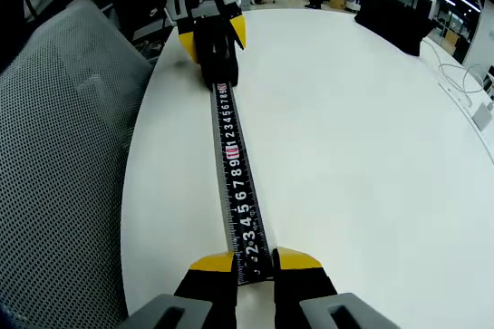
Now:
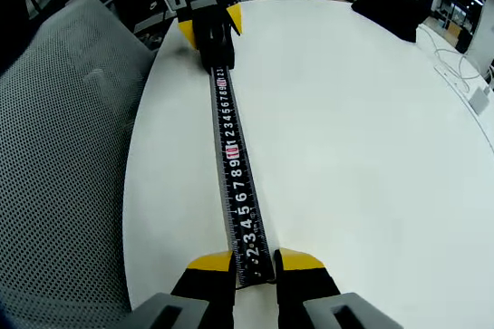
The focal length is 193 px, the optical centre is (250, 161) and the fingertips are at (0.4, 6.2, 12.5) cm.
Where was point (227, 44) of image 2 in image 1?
[231, 60]
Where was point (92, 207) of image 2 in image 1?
[89, 216]
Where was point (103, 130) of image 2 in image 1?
[100, 142]
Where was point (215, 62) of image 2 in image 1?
[217, 79]
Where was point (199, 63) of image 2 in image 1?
[200, 78]
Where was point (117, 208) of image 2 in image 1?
[115, 218]
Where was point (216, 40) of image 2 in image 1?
[218, 54]
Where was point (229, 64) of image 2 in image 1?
[232, 81]
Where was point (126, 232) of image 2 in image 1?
[123, 240]
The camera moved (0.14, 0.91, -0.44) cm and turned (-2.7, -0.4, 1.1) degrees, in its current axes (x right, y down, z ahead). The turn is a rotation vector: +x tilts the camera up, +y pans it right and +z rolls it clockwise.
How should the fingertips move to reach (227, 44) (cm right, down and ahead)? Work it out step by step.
In image 1: (231, 60)
Lens distortion: too large to triangulate
Estimated depth ≈ 20.6 cm
Right of the camera ≈ -2.8 cm
Down from the camera ≈ -14.5 cm
From the fingertips = (right, down, depth) − fingertips = (-2.8, -14.5, 20.6) − (0.4, 6.2, 12.5) = (-3.2, -20.7, 8.1) cm
If I closed now, would that point be between the fingertips? no
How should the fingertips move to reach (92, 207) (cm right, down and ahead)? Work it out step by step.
In image 1: (89, 216)
Lens distortion: too large to triangulate
Estimated depth ≈ 13.6 cm
Right of the camera ≈ -15.4 cm
Down from the camera ≈ 4.4 cm
From the fingertips = (right, down, depth) − fingertips = (-15.4, 4.4, 13.6) − (0.4, 6.2, 12.5) = (-15.8, -1.8, 1.1) cm
If I closed now, would that point be between the fingertips? no
